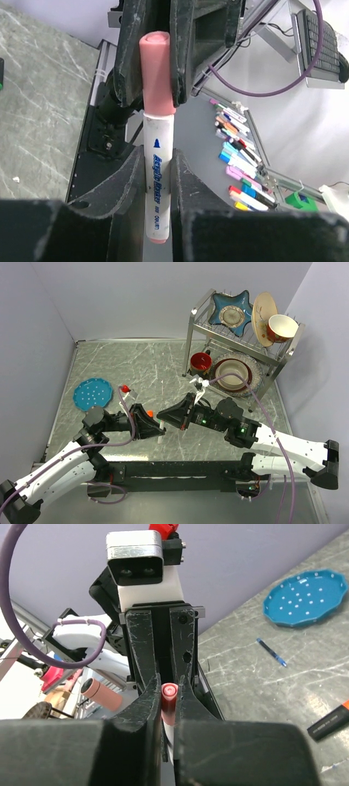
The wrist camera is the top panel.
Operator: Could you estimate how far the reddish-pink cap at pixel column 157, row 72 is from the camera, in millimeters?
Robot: Approximately 96 millimeters.
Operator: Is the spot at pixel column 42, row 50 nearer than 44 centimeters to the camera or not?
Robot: No
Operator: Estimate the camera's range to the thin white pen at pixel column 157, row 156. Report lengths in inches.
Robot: The depth is 4.9 inches.
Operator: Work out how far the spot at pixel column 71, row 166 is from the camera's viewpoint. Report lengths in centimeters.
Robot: Roughly 45.6 centimeters.
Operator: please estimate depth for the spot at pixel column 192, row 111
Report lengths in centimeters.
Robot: I'd estimate 79.7 centimeters.
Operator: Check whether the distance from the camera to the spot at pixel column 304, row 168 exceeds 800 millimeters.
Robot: Yes
